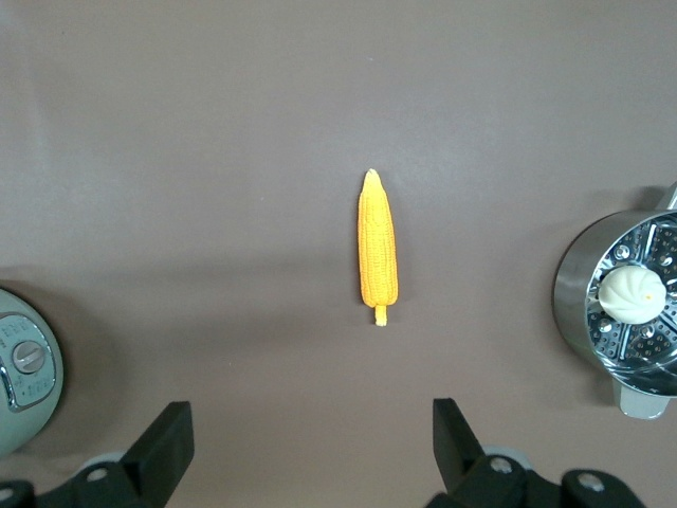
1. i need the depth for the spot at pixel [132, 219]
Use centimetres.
56.3 centimetres
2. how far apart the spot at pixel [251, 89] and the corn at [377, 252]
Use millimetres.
272 millimetres
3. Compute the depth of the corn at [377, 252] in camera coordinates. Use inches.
20.8 inches
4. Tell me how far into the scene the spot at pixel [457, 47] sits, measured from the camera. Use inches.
20.9 inches
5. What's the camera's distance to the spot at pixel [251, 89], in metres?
0.540 metres
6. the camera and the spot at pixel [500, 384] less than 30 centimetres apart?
no
